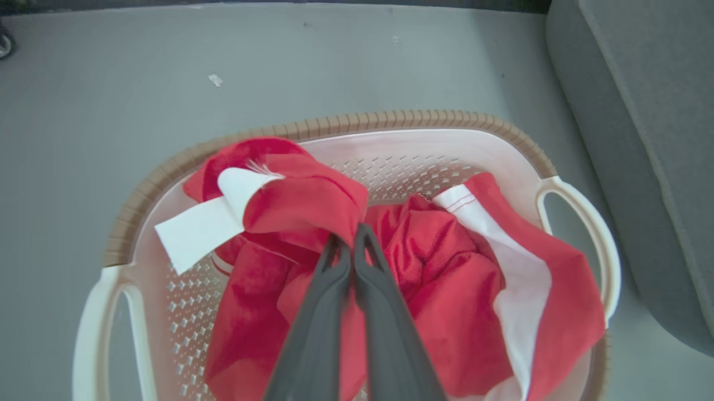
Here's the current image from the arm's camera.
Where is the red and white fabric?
The red and white fabric is in the basket, with some of it hanging over the edge.
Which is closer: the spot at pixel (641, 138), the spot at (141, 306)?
Depth-wise, of the spot at pixel (641, 138) and the spot at (141, 306), the nearer is the spot at (141, 306).
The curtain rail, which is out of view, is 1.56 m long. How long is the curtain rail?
The curtain rail is 1.56 m long.
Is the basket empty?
No, the basket is not empty.
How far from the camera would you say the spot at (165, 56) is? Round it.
In this image, the depth of the spot at (165, 56) is roughly 32 centimeters.
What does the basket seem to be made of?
Plastic
